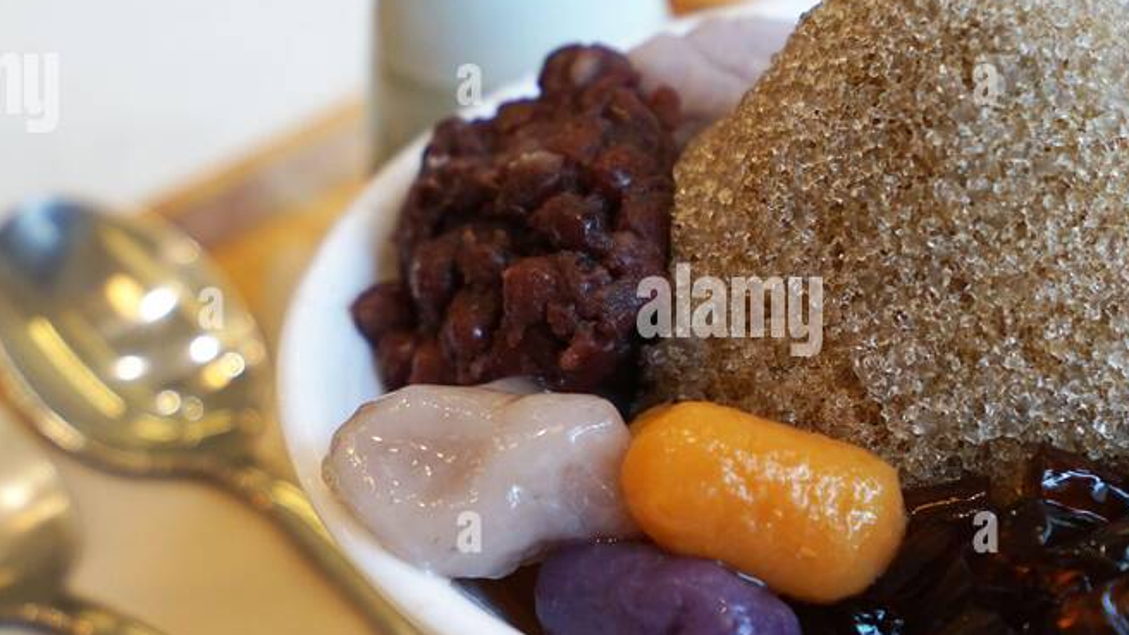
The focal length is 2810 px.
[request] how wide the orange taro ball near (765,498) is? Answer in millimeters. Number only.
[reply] 18
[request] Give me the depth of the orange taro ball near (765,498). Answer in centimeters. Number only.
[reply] 32.8
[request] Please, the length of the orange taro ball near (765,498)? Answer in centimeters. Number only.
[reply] 3.4
